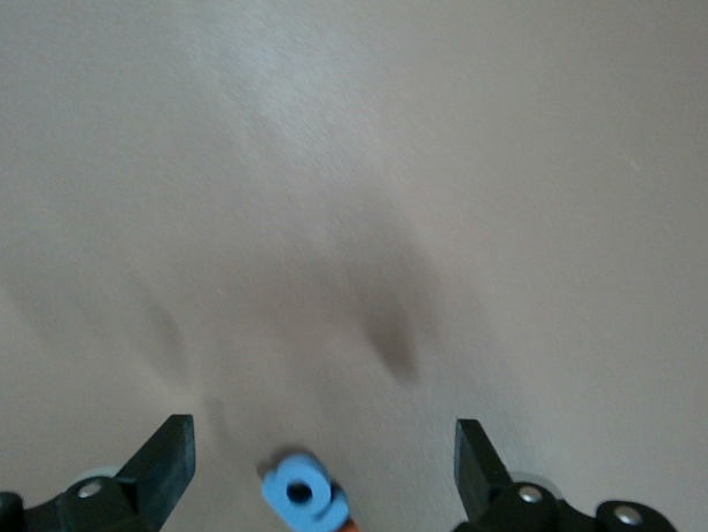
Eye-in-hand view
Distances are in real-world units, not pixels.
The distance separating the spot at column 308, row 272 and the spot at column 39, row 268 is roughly 10.3 cm.
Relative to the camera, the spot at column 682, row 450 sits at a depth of 19.0 cm.
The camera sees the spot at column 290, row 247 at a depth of 17.4 cm.
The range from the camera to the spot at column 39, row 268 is 17.0 cm.
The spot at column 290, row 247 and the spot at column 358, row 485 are 10.3 cm apart.
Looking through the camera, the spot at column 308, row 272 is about 17.5 cm away.
